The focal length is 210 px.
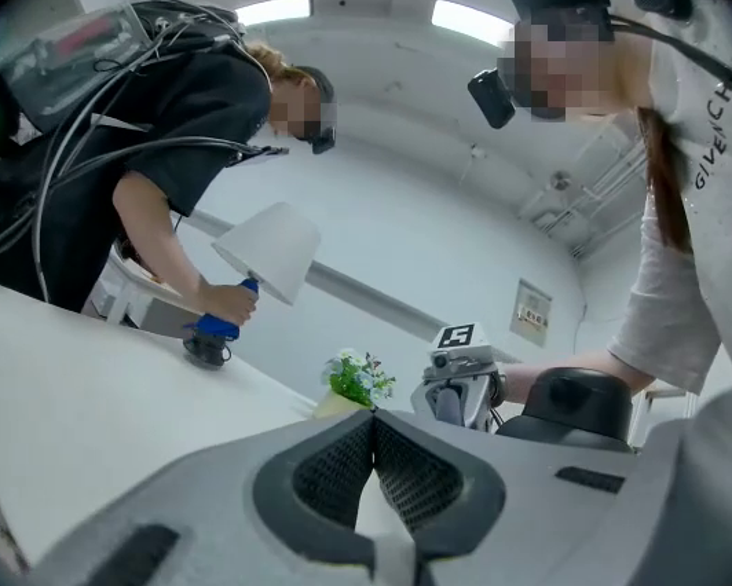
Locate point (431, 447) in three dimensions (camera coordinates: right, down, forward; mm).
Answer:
(25, 59, 65)

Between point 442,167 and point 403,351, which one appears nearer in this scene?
point 403,351

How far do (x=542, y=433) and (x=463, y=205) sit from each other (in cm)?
235.9

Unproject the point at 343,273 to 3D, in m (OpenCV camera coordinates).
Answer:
(-0.189, -0.168, 1.723)

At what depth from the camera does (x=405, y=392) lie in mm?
1522

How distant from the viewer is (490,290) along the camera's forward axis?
5.663 feet

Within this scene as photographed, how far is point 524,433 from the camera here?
11.4 cm

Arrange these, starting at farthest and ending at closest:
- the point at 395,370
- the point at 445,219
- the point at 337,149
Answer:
the point at 337,149 > the point at 445,219 > the point at 395,370

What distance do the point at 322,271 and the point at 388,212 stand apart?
84.6 centimetres

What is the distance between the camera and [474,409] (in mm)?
181

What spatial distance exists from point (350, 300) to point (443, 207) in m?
1.355

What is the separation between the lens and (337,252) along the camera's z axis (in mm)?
1782

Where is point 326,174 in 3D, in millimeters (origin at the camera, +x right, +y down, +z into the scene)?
(-423, -1290, 2083)

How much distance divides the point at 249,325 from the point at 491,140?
2.873 metres

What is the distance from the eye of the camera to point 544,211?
1.862 metres

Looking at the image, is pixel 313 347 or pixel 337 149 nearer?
pixel 313 347

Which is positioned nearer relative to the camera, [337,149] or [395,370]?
[395,370]

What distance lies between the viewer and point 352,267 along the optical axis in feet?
5.711

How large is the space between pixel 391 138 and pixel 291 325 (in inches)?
89.65

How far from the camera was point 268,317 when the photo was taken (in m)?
1.678

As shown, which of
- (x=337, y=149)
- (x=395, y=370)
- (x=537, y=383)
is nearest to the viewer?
(x=537, y=383)

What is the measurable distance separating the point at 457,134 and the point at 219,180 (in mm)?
2701

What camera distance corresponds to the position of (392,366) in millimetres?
1586
